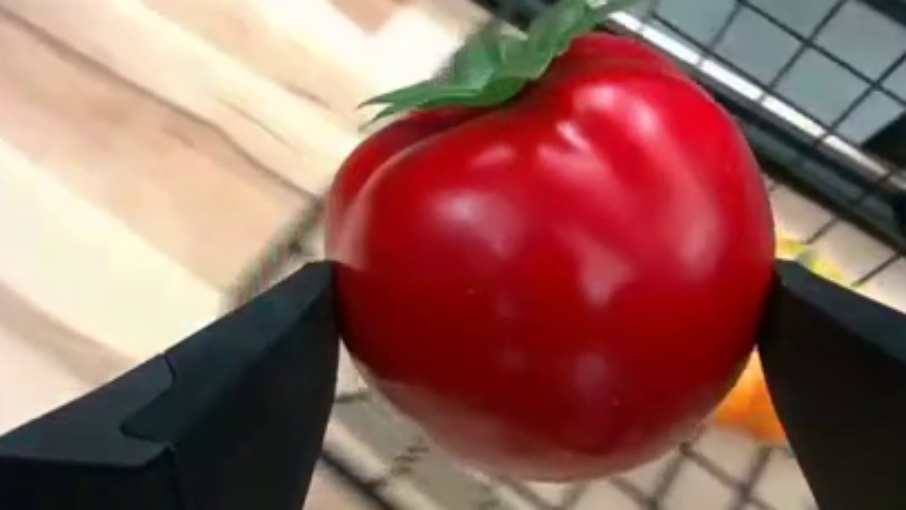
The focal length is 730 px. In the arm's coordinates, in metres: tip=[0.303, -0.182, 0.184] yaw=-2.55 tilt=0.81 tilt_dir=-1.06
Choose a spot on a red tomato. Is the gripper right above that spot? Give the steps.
Red tomato: pixel (555, 248)
Going straight down, the gripper lands at: (567, 300)
Error right in the picture ~ -0.006 m
Error up in the picture ~ -0.001 m
Picture right, in the arm's axes = (cos(yaw), sin(yaw)) = (cos(-2.55), sin(-2.55)) = (-0.830, -0.558)
Picture up, in the arm's axes = (-sin(yaw), cos(yaw)) = (0.558, -0.830)
Move = error right * picture right + error up * picture up = -0.006 * (-0.830, -0.558) + (-0.001) * (0.558, -0.830) = (0.004, 0.004) m
New position = tip + move = (0.303, -0.182) + (0.004, 0.004) = (0.307, -0.178) m
Length of the move = sqrt(0.004**2 + 0.004**2) = 0.006 m
Lined up (within 0.02 m)? 0.006 < 0.02, so yes
